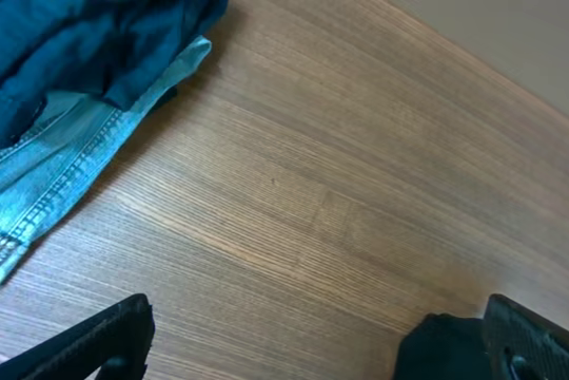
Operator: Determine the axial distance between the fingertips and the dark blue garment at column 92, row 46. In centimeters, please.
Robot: Approximately 17.1 centimeters
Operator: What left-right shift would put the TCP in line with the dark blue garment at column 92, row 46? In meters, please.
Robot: Left 0.150 meters
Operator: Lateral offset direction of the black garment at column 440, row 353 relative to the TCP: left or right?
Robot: Right
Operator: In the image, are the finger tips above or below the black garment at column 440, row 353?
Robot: Above
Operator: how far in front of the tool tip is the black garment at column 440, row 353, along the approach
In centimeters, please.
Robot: Approximately 15.7 centimeters
